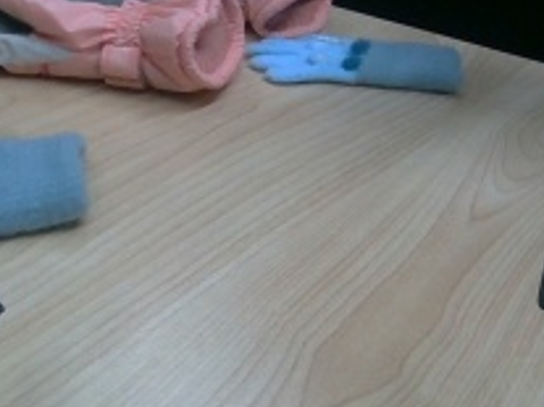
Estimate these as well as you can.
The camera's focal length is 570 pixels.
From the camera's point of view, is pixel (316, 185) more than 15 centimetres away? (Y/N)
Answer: Y
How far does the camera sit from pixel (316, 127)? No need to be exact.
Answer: About 30 centimetres from the camera.
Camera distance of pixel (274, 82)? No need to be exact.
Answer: Looks like 35 centimetres.
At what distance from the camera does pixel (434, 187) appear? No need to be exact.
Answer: Pixel (434, 187) sits about 26 centimetres away.
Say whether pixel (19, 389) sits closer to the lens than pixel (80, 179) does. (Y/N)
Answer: Y
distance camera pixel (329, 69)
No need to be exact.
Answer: Maybe 35 centimetres.
